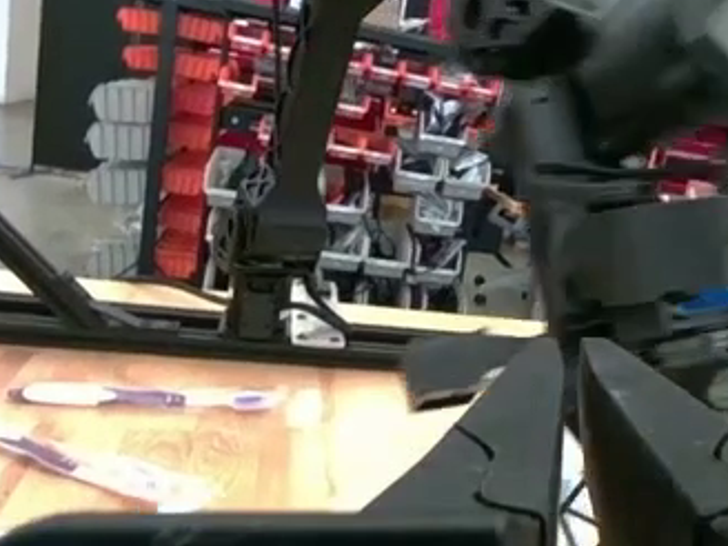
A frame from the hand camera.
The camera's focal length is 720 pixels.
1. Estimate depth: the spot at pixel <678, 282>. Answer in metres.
0.25m
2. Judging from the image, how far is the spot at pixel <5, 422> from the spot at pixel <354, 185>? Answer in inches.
72in
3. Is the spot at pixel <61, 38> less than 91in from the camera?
nope
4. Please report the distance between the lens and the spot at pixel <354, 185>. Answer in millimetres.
2309mm
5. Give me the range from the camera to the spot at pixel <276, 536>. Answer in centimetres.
4cm
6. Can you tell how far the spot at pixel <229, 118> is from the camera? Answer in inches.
101in
